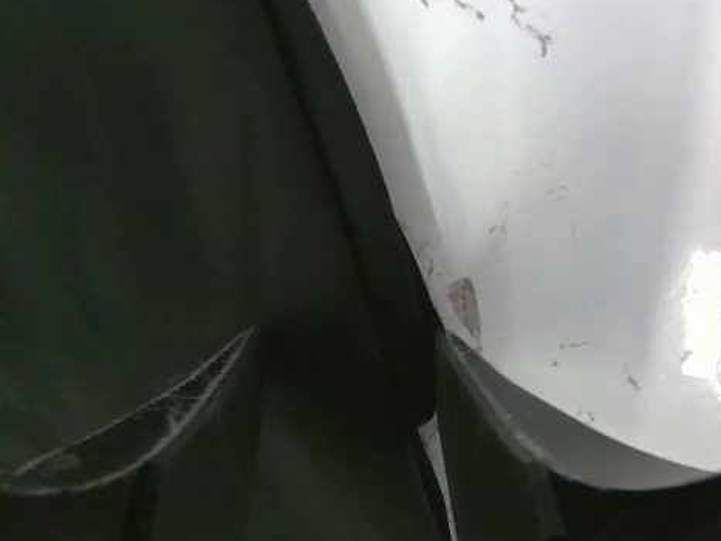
Distance of the surface at (53, 161) from camera < 7.3 cm? -> No
How far apart are the surface at (458, 521) and the surface at (314, 274) in real space, point to point (cm)? Just the number. -> 6.6
How far are the surface at (223, 407) and the surface at (386, 258) from each other (cm)? Just the number. -> 6.0
What's the distance to the surface at (642, 91) from the camera position (cm)? Just the number. -> 12.5
Which sits further from the lens, the surface at (386, 258) or the surface at (458, 521)? -> surface at (386, 258)
I want the one farther from the camera, the surface at (223, 407) or the surface at (533, 234). -> surface at (533, 234)
What's the depth to the surface at (314, 274) (cm)? Just the number. -> 15.1
